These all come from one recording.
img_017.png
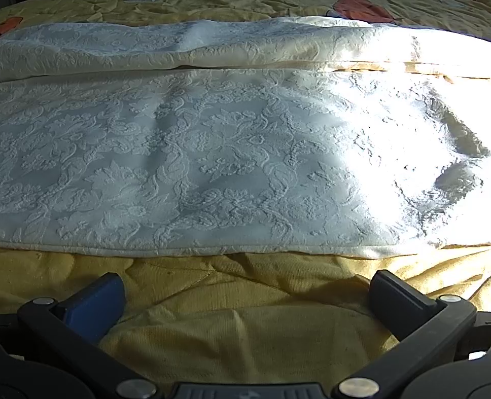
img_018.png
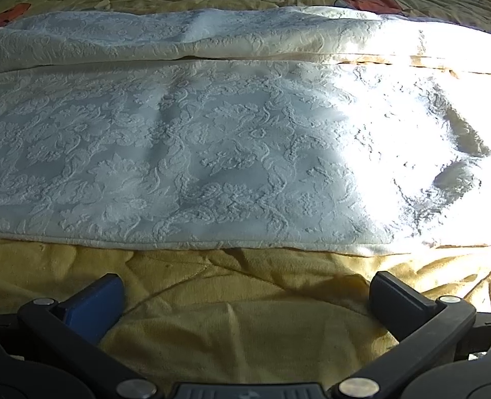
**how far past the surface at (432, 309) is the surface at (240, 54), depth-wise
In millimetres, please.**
182 mm

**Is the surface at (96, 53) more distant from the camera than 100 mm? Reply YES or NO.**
YES

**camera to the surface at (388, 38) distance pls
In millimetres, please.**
274 mm

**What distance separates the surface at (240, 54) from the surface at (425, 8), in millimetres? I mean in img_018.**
332 mm

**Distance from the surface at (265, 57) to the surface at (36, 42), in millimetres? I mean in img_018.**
200 mm

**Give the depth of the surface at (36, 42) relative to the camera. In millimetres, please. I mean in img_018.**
273 mm

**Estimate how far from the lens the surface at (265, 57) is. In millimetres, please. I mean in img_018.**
272 mm

